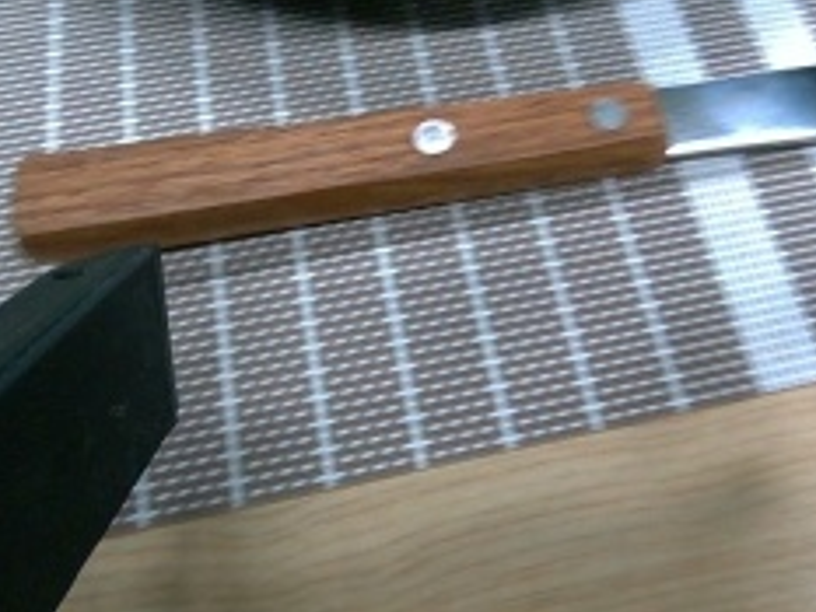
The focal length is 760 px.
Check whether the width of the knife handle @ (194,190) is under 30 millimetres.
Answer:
Yes
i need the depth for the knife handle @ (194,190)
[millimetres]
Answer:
109 millimetres
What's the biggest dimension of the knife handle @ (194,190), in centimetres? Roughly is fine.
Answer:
10 centimetres
